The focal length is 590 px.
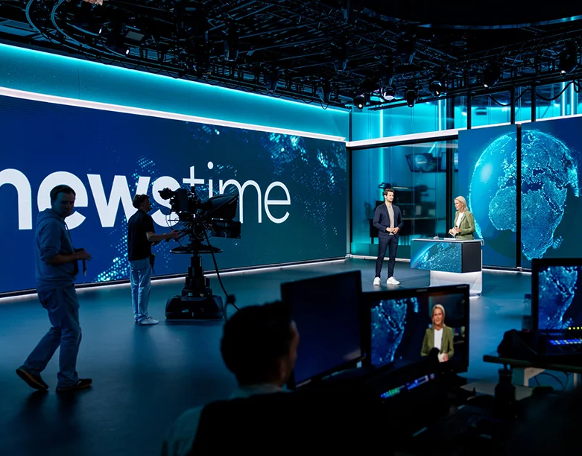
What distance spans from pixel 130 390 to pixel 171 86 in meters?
8.24

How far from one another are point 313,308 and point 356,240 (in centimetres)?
1366

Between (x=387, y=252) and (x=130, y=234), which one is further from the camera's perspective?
(x=387, y=252)

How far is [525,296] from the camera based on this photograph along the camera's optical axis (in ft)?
11.8

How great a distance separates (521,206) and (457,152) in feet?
6.99

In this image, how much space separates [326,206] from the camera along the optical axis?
14.8m

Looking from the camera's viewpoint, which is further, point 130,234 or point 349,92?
point 349,92

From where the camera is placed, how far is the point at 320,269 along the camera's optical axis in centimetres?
1327

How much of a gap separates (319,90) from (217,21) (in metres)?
5.60

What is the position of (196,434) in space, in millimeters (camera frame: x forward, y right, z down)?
(1296, -208, 452)

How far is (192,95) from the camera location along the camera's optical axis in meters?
12.1

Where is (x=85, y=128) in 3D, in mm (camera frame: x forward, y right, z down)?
(10161, -3511, -1697)

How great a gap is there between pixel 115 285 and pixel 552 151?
8709 mm

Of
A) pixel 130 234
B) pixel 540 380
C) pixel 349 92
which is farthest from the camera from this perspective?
pixel 349 92

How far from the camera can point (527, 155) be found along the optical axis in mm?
12020

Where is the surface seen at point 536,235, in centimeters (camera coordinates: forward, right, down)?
(1192, 492, 16)

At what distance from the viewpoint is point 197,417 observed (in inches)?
59.2

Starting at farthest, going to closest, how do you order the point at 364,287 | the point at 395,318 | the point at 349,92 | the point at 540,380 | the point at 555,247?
1. the point at 349,92
2. the point at 555,247
3. the point at 364,287
4. the point at 540,380
5. the point at 395,318

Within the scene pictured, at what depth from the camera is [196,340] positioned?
638cm

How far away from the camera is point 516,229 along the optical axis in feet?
40.0

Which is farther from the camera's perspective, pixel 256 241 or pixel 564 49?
pixel 256 241

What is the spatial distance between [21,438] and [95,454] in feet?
1.95

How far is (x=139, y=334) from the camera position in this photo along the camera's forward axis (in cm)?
665
